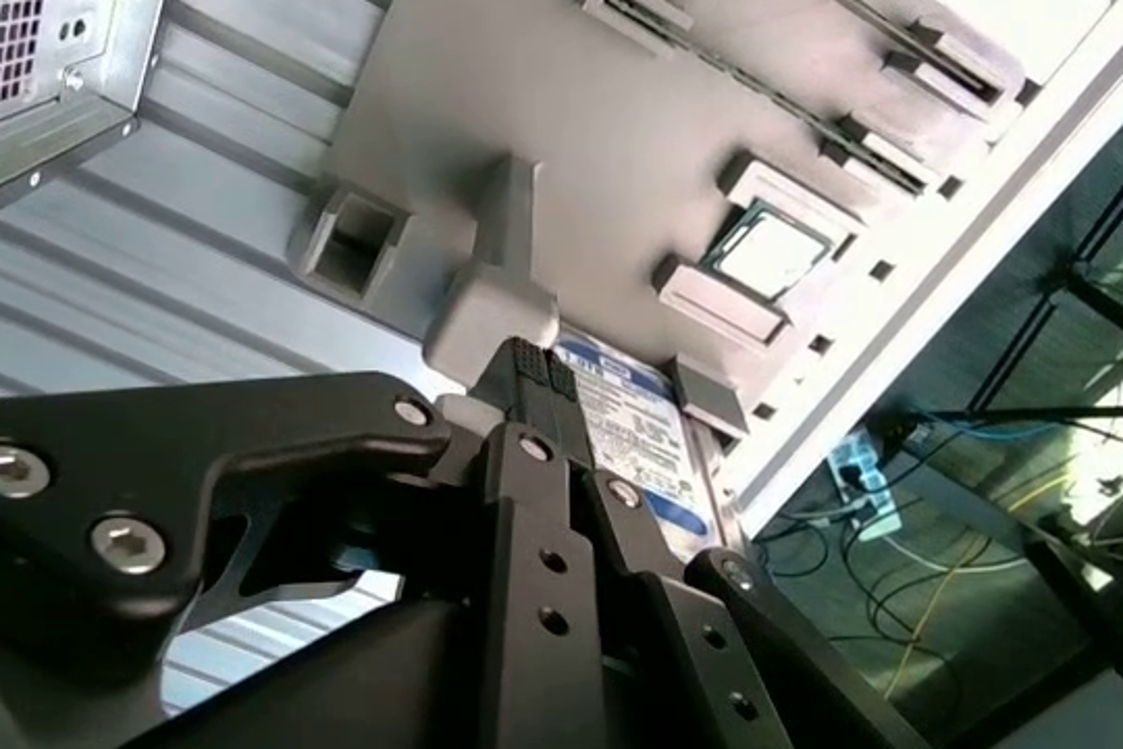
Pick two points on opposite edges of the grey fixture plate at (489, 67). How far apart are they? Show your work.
True size ≈ 22.0 cm
Edge pixels: (383, 24), (817, 332)
Size in pixels = √((817 - 383)² + (332 - 24)²) = 532 px
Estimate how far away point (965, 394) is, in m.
1.291
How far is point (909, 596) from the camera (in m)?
1.514
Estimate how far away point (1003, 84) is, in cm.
28.1
